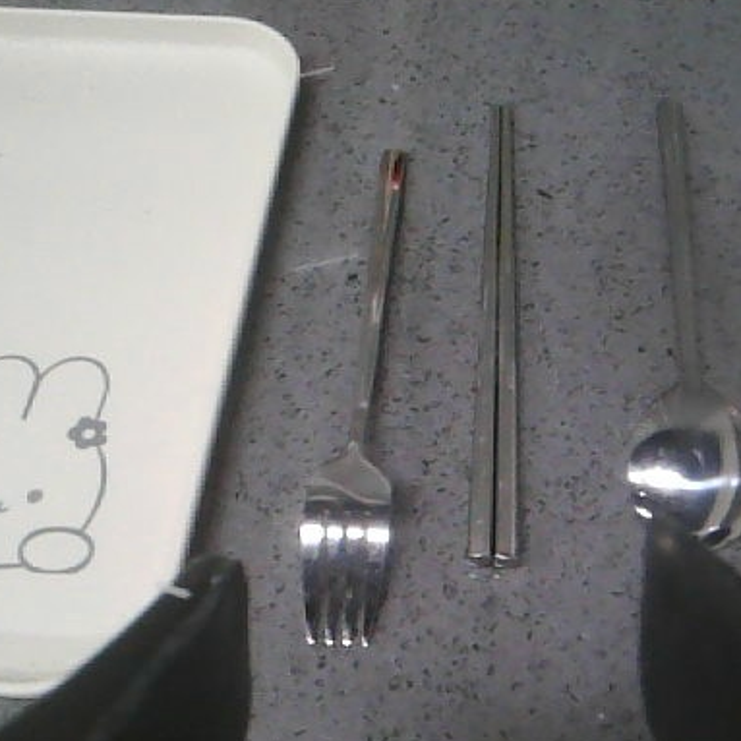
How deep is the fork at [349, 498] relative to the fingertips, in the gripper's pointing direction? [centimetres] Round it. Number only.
14

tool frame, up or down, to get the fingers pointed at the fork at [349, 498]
down

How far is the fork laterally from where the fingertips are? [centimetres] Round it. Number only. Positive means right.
-3

